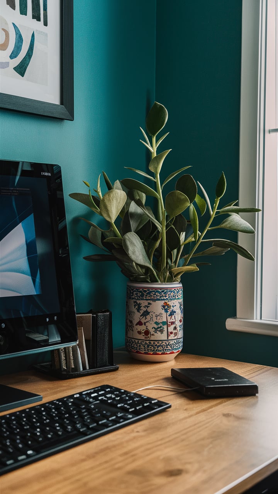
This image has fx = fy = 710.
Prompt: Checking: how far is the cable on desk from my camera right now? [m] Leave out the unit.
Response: 1.3

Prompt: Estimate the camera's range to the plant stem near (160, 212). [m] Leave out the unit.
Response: 1.5

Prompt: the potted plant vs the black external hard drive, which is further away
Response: potted plant

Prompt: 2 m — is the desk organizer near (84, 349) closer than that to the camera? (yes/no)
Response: Yes.

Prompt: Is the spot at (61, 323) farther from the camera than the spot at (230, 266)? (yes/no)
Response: No.

